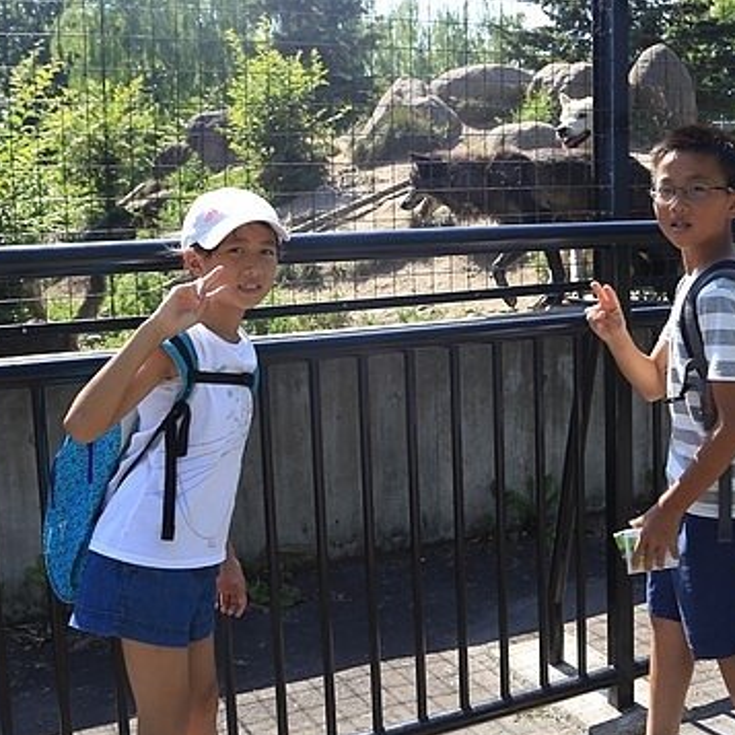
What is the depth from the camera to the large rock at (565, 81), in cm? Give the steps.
Edges: (532, 79), (592, 79)
Physical size across the line of sight ≈ 33.7 cm
Size in pixels = 592 − 532 = 60 px
Focal length ≈ 1170 px
Depth = focal length × physical size ÷ size in pixels = 1170 × 33.7 ÷ 60 = 657.1 cm
